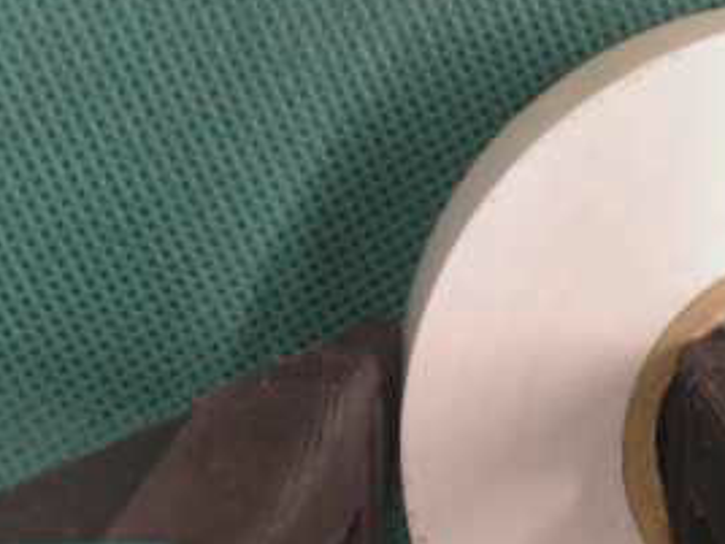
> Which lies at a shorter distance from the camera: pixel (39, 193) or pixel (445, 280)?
pixel (445, 280)
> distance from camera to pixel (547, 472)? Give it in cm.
13.9
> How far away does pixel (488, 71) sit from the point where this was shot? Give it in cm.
15.8
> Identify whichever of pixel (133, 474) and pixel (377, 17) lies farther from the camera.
pixel (377, 17)
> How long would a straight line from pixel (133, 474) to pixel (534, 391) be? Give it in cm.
3.8
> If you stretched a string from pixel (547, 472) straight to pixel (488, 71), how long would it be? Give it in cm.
4.0
